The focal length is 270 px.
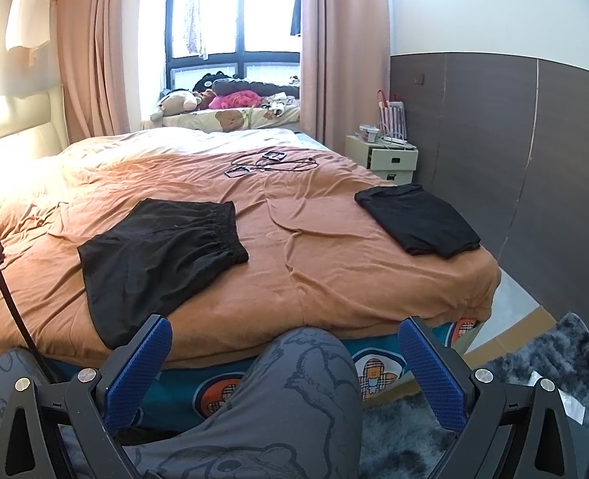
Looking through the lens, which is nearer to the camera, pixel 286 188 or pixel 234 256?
pixel 234 256

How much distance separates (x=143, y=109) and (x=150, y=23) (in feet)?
2.62

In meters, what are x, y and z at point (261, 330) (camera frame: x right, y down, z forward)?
(-0.047, 0.132, 0.391)

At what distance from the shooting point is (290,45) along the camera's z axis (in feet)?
7.91

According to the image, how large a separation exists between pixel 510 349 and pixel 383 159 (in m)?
1.37

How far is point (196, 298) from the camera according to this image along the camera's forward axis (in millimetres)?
393

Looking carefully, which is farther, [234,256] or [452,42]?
[452,42]

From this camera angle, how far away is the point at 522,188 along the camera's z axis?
3.532ft

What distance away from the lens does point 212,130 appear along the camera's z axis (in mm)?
1813

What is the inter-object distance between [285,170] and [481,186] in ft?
3.98

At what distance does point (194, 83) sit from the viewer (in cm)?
235.6

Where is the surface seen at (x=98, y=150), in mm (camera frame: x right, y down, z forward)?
(-1048, -484, 1183)

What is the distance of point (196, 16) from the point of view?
1.62 m

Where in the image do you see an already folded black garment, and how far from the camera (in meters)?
(417, 224), 0.582 meters

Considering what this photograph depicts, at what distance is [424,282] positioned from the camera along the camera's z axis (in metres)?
0.46

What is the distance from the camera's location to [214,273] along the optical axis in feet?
1.40

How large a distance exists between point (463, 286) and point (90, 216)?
0.96 metres

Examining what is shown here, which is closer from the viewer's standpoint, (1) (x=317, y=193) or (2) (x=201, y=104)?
(1) (x=317, y=193)
